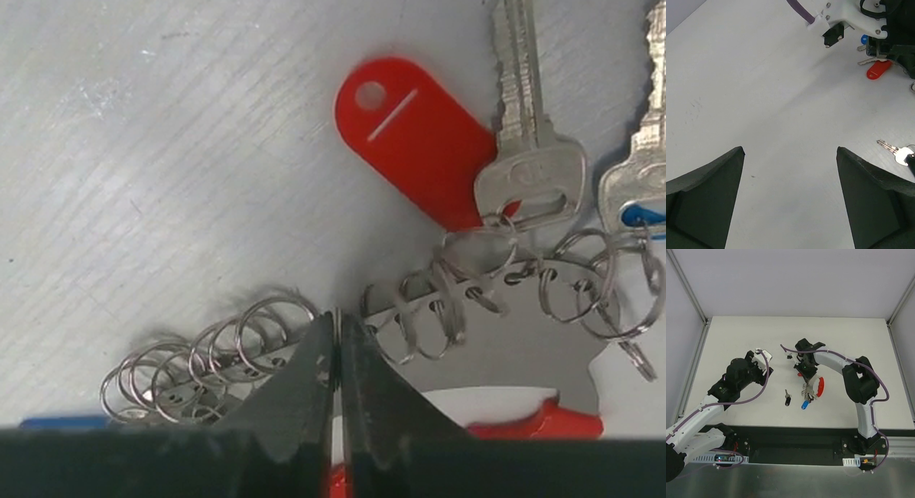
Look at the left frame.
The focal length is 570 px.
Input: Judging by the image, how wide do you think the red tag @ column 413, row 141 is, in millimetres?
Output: 23
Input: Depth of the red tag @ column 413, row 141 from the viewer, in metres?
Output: 0.120
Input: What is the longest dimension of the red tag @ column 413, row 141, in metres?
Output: 0.036
